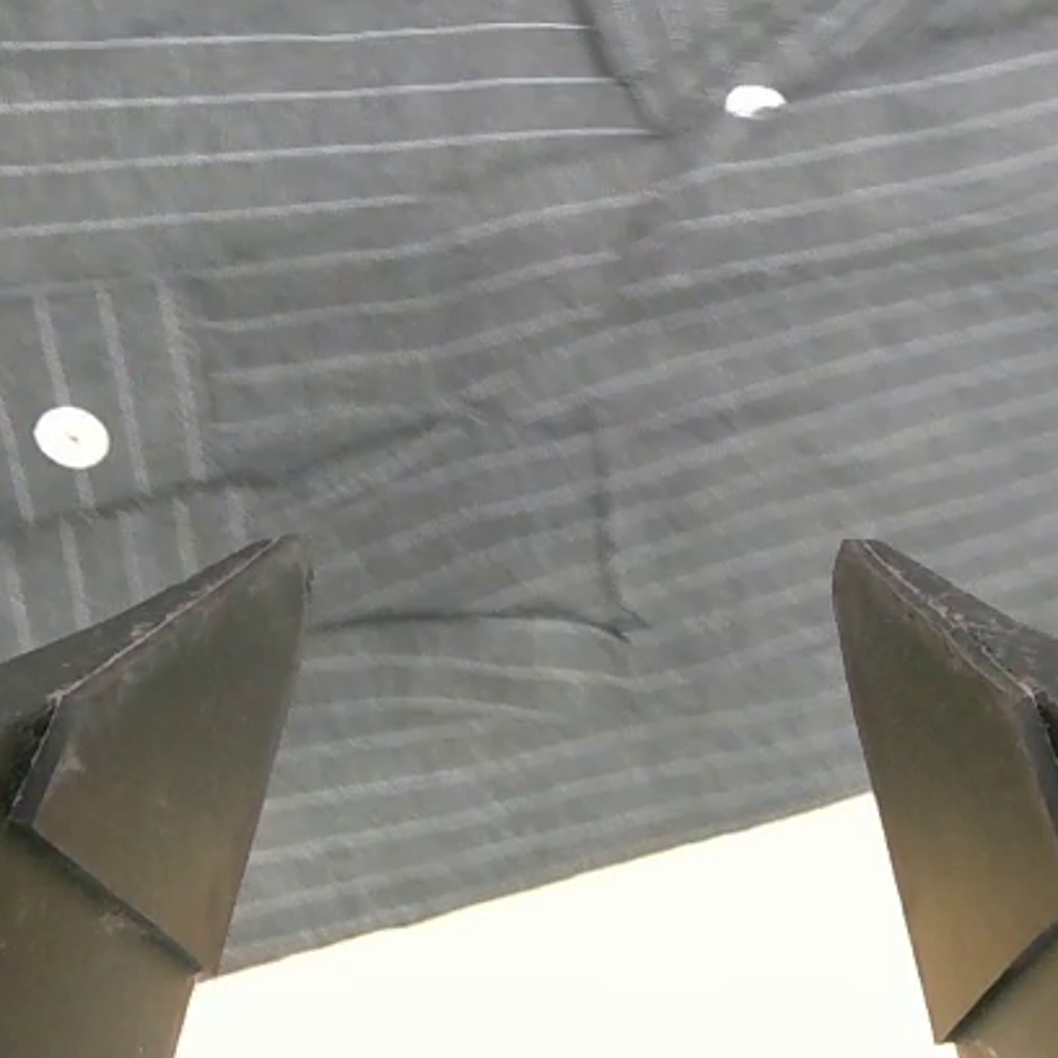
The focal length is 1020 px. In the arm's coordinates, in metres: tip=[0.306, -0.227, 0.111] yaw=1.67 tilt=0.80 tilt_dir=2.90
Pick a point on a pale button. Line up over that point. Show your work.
Pale button: pixel (68, 434)
Where the gripper would land: (453, 463)
Gap right in the picture ≈ -0.082 m
Gap up in the picture ≈ 0.011 m
Picture right, in the arm's axes = (cos(yaw), sin(yaw)) = (cos(1.67), sin(1.67)) = (-0.099, 0.995)
Picture up, in the arm's axes = (-sin(yaw), cos(yaw)) = (-0.995, -0.099)
Move = gap right × picture right + gap up × picture up = -0.082 × (-0.099, 0.995) + 0.011 × (-0.995, -0.099) = (-0.003, -0.083) m
Goal = tip + move = (0.306, -0.227) + (-0.003, -0.083) = (0.303, -0.310) m
Length of the move = √((-0.003)² + (-0.083)²) = 0.083 m
Lined up before the move (within 0.02 m)? 0.083 ≥ 0.02, so no
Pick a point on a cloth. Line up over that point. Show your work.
Cloth: pixel (304, 149)
Where the gripper would land: (453, 463)
Gap right in the picture ≈ -0.031 m
Gap up in the picture ≈ 0.070 m
Picture right, in the arm's axes = (cos(yaw), sin(yaw)) = (cos(1.67), sin(1.67)) = (-0.099, 0.995)
Picture up, in the arm's axes = (-sin(yaw), cos(yaw)) = (-0.995, -0.099)
Move = gap right × picture right + gap up × picture up = -0.031 × (-0.099, 0.995) + 0.070 × (-0.995, -0.099) = (-0.067, -0.038) m
Goal = tip + move = (0.306, -0.227) + (-0.067, -0.038) = (0.239, -0.265) m
Length of the move = √((-0.067)² + (-0.038)²) = 0.077 m
Lined up before the move (within 0.02 m)? 0.077 ≥ 0.02, so no
